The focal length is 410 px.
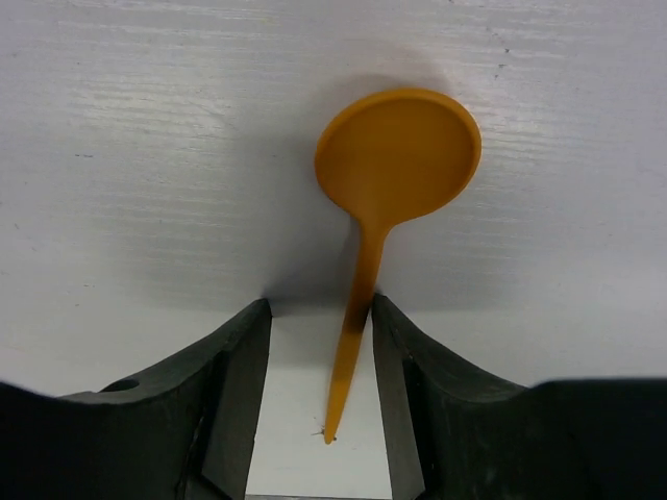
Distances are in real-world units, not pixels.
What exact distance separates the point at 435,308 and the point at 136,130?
113 mm

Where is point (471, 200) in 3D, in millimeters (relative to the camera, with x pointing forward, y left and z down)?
(123, -41, -16)

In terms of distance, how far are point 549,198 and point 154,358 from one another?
0.162 m

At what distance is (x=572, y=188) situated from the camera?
120mm

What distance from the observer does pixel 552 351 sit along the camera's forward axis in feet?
0.549

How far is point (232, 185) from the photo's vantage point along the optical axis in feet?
0.396

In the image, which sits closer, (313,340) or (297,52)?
(297,52)

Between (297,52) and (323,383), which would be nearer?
(297,52)

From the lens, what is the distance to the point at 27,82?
0.103 m

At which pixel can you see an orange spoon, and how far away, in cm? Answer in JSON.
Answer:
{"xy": [398, 156], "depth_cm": 10.7}

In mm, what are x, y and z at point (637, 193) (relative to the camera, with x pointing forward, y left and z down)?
(121, -89, -18)

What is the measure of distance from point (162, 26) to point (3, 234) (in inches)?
3.59

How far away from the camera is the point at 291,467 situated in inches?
9.26

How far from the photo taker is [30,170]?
0.387 ft

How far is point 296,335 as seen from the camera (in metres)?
0.163

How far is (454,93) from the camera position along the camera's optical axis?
0.103 metres

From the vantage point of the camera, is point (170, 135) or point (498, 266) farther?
point (498, 266)

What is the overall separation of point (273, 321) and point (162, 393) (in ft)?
0.200
